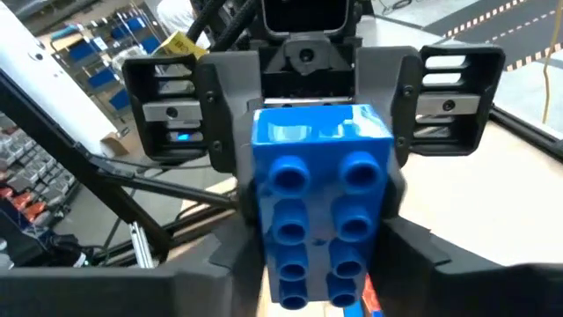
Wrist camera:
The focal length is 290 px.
Operator: Does the blue block seen at column 321, row 144 have a width larger than 7 cm? Yes or no?
Robot: no
Operator: Distance of the blue block seen at column 321, row 144 from the lens?
Robot: The distance from the camera to the blue block seen at column 321, row 144 is 6.8 cm.
